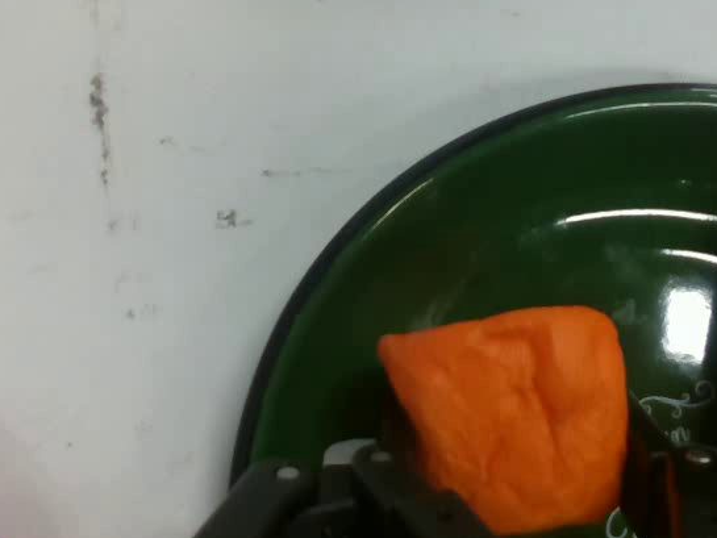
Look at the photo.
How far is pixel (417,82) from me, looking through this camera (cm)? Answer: 24.8 centimetres
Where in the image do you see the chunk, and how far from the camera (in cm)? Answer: (520,401), 15.5 centimetres
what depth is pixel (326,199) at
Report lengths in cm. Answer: 24.2 centimetres
